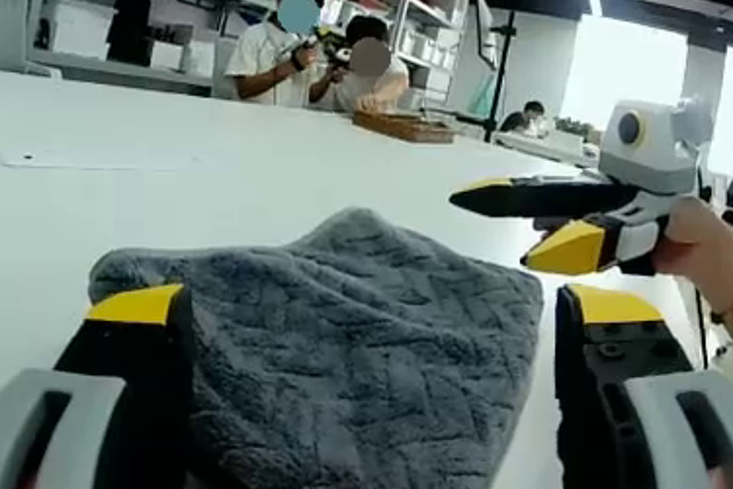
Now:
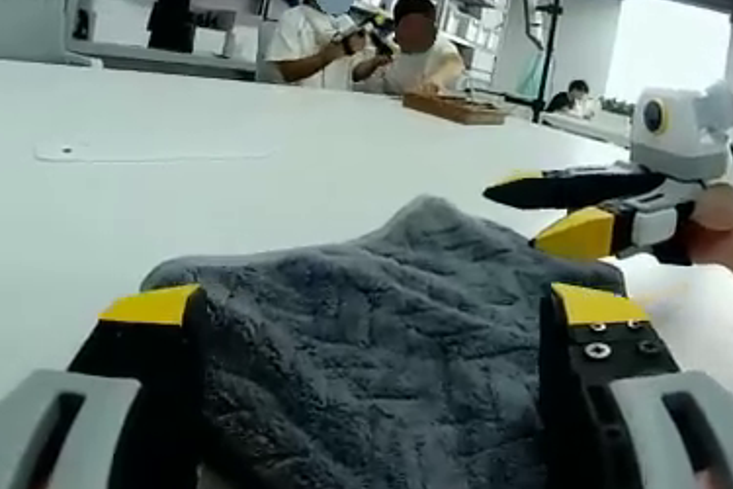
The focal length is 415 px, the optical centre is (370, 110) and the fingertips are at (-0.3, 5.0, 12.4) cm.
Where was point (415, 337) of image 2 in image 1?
[325, 326]
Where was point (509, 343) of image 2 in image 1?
[410, 335]
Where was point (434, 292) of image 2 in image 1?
[348, 290]
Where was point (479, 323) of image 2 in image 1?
[384, 318]
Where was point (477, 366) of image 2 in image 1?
[379, 353]
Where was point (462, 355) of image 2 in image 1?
[365, 342]
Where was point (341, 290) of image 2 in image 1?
[262, 283]
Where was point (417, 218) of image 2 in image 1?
[342, 227]
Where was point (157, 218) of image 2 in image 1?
[110, 220]
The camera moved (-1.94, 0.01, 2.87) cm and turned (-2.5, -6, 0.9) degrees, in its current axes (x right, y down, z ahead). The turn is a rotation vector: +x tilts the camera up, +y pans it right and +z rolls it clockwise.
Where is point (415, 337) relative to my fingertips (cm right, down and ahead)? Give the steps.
Match in image 1: (325, 326)
Lens distortion: too large to triangulate
Depth by eye ≈ 14.9 cm
Right of the camera ≈ 1.8 cm
Down from the camera ≈ 9.2 cm
From the fingertips = (right, down, depth) − fingertips = (1.8, 9.2, 14.9) − (-0.3, 5.0, 12.4) = (2.1, 4.2, 2.5) cm
Between the fingers? no
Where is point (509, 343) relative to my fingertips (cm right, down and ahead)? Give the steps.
Match in image 1: (410, 335)
Lens distortion: too large to triangulate
Depth by eye ≈ 14.8 cm
Right of the camera ≈ 5.8 cm
Down from the camera ≈ 9.8 cm
From the fingertips = (right, down, depth) − fingertips = (5.8, 9.8, 14.8) − (-0.3, 5.0, 12.4) = (6.1, 4.8, 2.4) cm
Between the fingers? no
